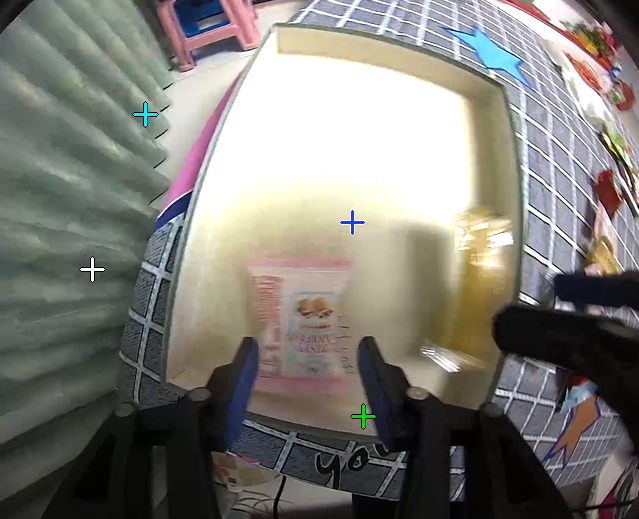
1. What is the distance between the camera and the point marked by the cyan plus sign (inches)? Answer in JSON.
{"result_in": 25.6}
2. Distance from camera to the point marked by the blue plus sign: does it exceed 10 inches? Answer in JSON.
{"result": false}
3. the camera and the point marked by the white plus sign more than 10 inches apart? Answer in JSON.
{"result": true}
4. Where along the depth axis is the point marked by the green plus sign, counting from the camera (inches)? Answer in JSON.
{"result_in": 5.9}
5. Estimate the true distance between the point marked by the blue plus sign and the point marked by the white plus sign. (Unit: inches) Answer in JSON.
{"result_in": 25.7}
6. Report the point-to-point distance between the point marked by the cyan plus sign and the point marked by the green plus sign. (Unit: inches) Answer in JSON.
{"result_in": 39.7}
